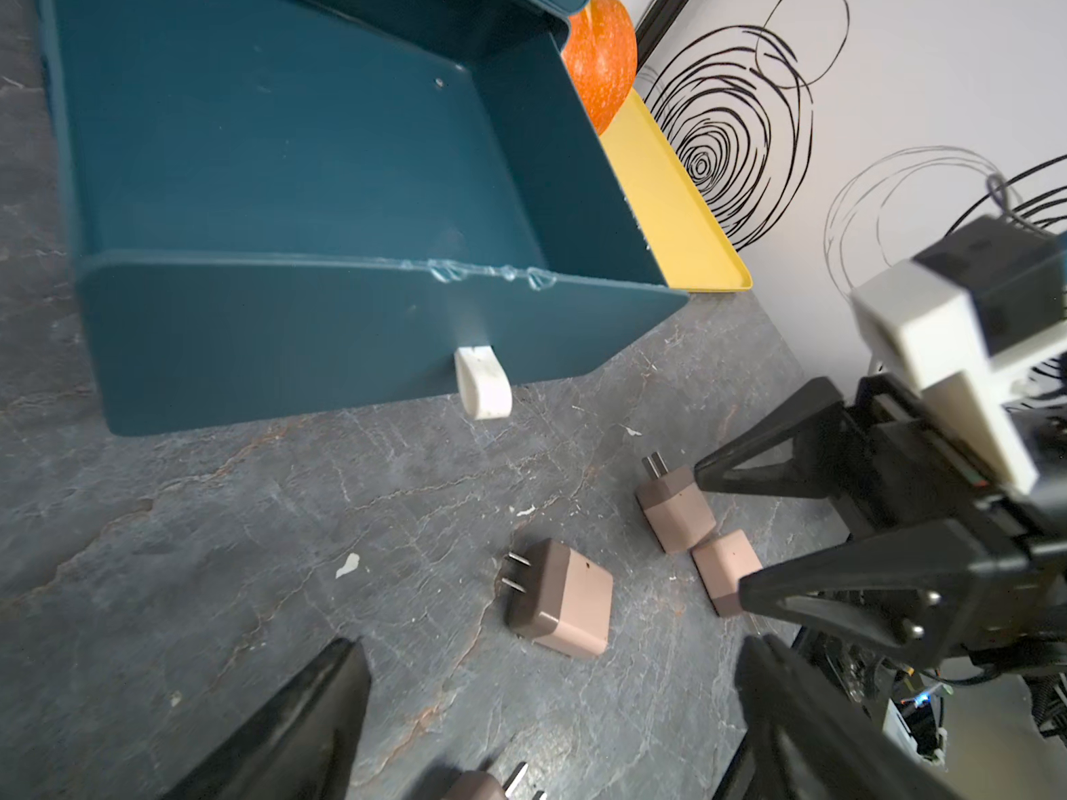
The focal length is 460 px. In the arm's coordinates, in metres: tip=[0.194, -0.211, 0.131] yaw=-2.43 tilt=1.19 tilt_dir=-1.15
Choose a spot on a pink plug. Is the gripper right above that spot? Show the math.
Pink plug: pixel (560, 598)
Where the gripper would land: (365, 700)
Error right in the image ≈ 0.074 m
Error up in the image ≈ 0.040 m
Image right, in the arm's axes = (cos(yaw), sin(yaw)) = (cos(-2.43), sin(-2.43)) = (-0.757, -0.653)
Image up, in the arm's axes = (-sin(yaw), cos(yaw)) = (0.653, -0.757)
Move = error right * image right + error up * image up = 0.074 * (-0.757, -0.653) + 0.040 * (0.653, -0.757) = (-0.030, -0.079) m
Goal = tip + move = (0.194, -0.211) + (-0.030, -0.079) = (0.164, -0.290) m
Distance to move = sqrt((-0.030)^2 + (-0.079)^2) = 0.085 m
Lined up (within 0.02 m)? 0.085 >= 0.02, so no
